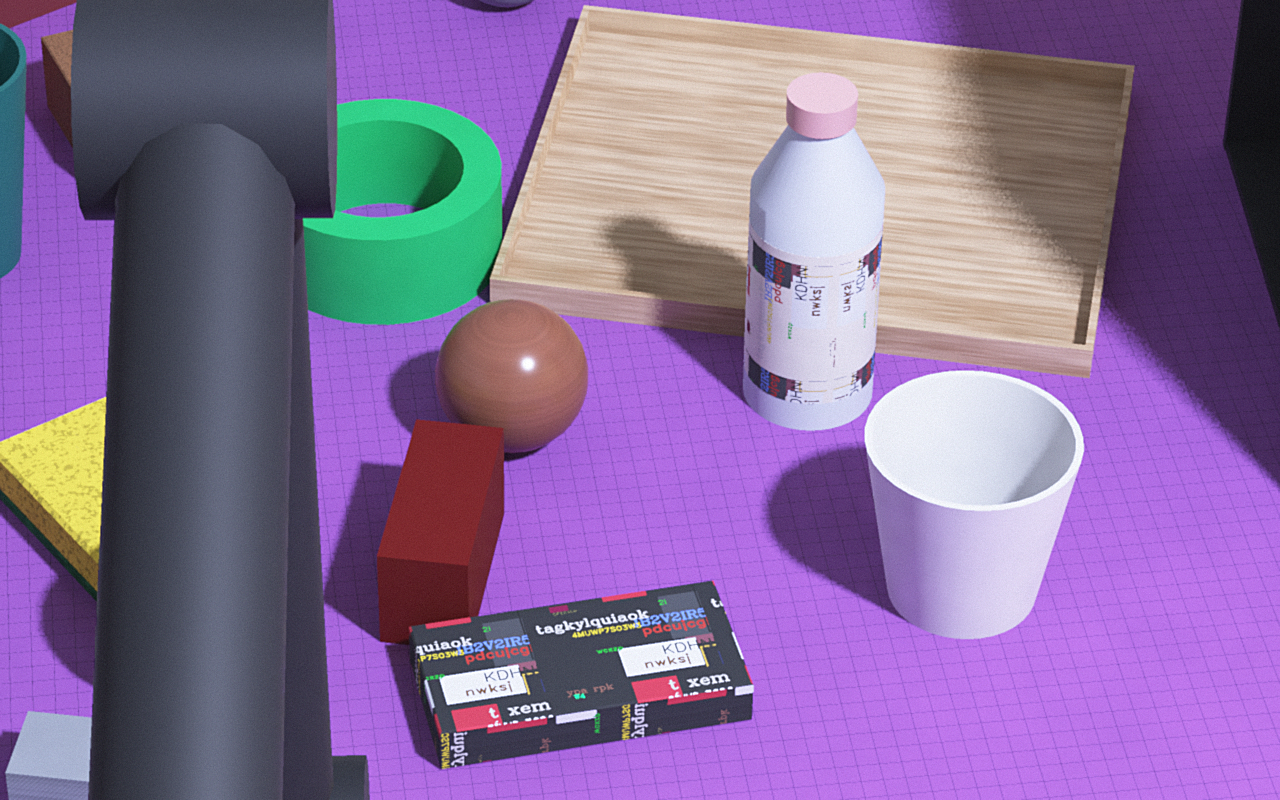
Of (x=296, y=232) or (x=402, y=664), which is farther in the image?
(x=402, y=664)

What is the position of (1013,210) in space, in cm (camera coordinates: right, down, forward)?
(17.6, -8.9, 188.4)

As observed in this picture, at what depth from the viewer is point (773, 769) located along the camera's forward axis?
159.6cm

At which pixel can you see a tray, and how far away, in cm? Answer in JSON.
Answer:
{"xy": [937, 136], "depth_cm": 193.0}

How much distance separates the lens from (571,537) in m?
1.70

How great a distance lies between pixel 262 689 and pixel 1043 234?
88.9 centimetres

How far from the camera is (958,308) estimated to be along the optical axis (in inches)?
71.86

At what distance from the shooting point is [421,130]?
1.86 m

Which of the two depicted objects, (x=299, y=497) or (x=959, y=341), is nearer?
(x=299, y=497)

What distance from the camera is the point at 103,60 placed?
1.11 meters

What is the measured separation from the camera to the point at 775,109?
1.95 meters

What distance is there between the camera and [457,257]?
5.933ft

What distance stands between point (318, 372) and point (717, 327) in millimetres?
182

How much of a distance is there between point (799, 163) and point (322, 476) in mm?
249

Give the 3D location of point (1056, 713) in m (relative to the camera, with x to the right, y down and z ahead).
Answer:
(0.169, 0.127, 1.623)

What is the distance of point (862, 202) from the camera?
169.5 cm

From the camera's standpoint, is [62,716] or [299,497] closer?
[299,497]

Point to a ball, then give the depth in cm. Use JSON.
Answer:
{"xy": [513, 372], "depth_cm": 170.2}

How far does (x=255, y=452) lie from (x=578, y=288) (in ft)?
2.46
